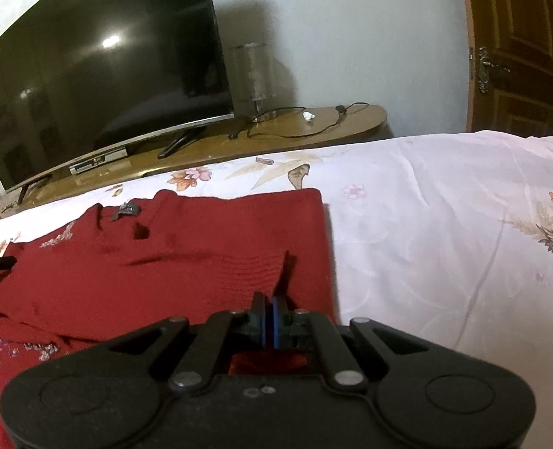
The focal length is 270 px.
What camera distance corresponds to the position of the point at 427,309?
0.484 ft

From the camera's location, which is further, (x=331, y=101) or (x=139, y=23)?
(x=331, y=101)

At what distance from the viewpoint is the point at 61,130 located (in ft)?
2.310

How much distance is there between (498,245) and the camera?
0.178 meters

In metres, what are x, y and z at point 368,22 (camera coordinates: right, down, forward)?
(0.347, -0.758, 0.779)

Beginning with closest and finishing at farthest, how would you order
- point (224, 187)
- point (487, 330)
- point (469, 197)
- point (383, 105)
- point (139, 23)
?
point (487, 330), point (469, 197), point (224, 187), point (139, 23), point (383, 105)

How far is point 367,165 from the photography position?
319 millimetres

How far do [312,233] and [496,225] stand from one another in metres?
0.184

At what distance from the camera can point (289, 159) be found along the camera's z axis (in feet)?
1.178

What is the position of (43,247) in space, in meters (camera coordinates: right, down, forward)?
(-0.306, 0.026, 0.262)

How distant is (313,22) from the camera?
31.13 inches

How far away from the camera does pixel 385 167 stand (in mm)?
309

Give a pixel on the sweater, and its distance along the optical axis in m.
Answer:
[166, 251], 0.198 m

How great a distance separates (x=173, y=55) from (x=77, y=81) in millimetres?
347

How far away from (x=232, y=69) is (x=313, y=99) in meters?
0.329

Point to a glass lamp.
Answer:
(252, 78)

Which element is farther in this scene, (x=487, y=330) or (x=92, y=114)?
(x=92, y=114)

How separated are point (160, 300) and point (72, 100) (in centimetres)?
90.5

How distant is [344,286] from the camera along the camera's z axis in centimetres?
17.4

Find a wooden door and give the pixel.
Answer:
(515, 60)
